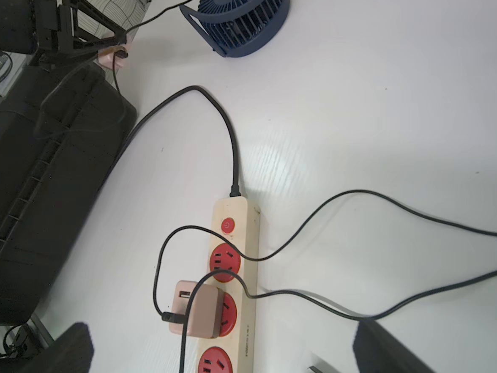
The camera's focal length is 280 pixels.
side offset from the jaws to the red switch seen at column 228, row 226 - right by 0.2 inches
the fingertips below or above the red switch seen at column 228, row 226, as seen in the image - below
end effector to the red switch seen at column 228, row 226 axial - 7.6 inches
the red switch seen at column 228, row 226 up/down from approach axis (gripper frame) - down by 3.8 inches
